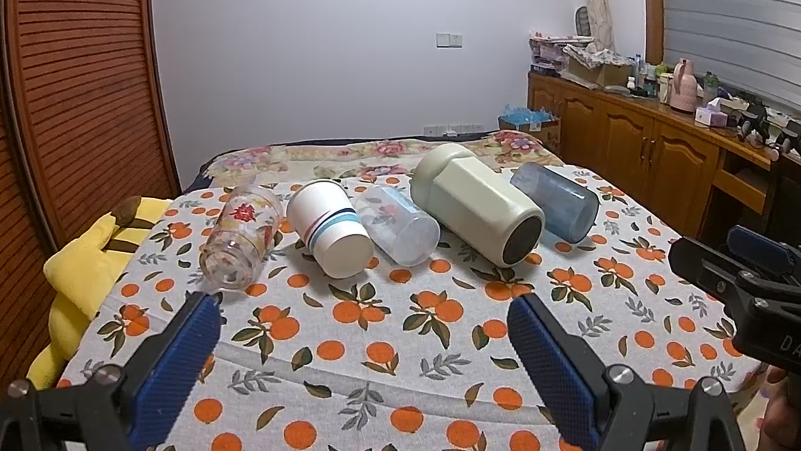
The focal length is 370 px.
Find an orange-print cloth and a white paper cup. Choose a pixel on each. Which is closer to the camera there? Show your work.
Orange-print cloth: at (366, 413), depth ≈ 20.6 cm
White paper cup: at (320, 213), depth ≈ 33.9 cm
Depths: 20.6 < 33.9
Closer to the camera: orange-print cloth
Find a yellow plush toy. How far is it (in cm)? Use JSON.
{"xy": [87, 267], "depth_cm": 44.7}
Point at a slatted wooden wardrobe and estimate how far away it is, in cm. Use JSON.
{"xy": [50, 143], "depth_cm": 59.3}
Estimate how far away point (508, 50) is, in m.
2.189
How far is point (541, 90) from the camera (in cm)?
212.0
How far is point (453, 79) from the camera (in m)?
2.246
